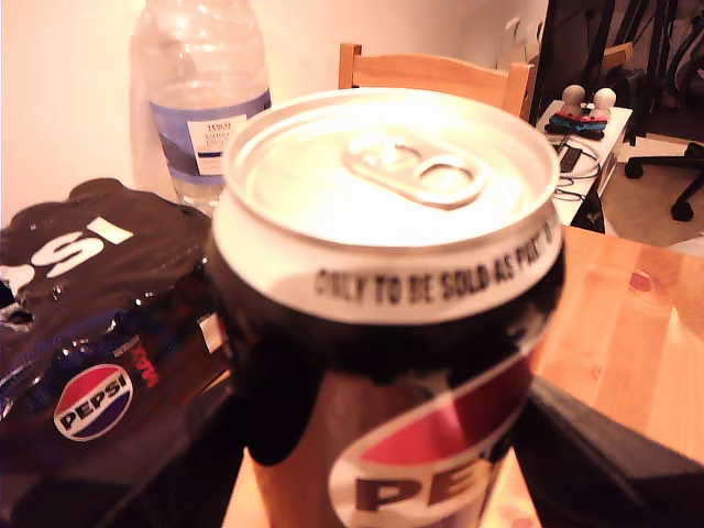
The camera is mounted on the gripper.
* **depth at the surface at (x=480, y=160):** 3.3 in
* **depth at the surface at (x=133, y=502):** 3.1 in
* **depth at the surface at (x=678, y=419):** 16.8 in
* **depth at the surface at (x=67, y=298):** 15.7 in
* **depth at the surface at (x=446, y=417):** 2.9 in
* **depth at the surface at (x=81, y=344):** 14.3 in
